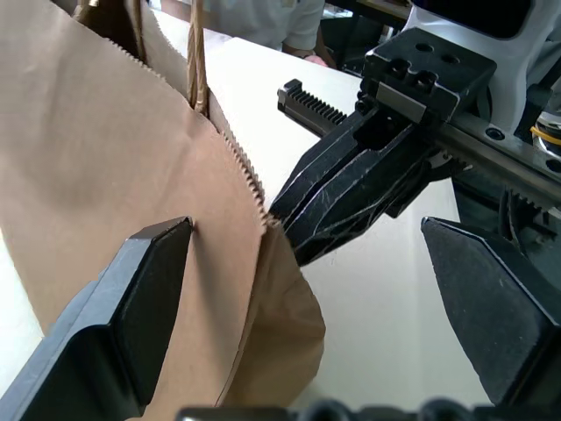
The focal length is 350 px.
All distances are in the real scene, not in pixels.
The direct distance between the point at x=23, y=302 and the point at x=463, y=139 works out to 21.0 cm.
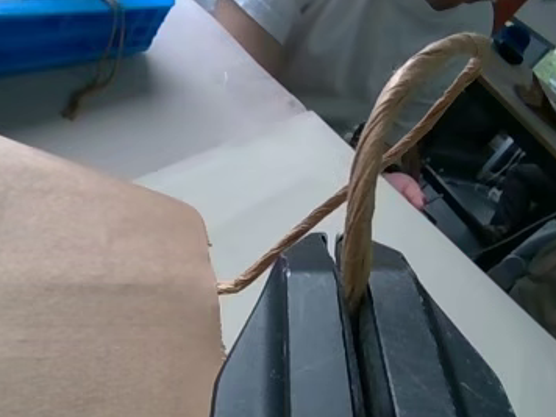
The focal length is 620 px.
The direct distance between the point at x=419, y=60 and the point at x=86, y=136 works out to 36.2 cm.
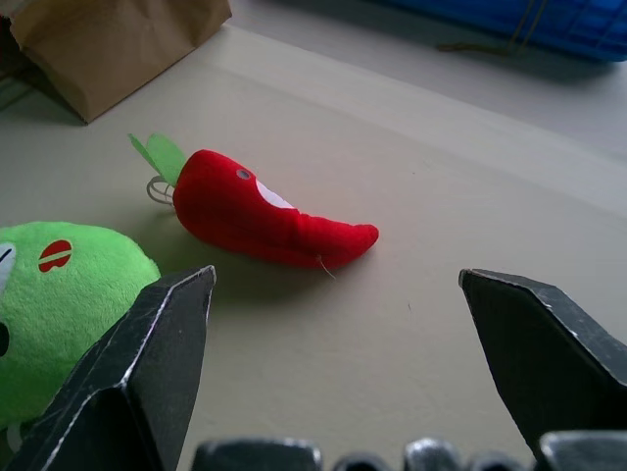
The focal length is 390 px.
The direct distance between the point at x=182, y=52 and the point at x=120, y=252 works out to 21.3 cm.
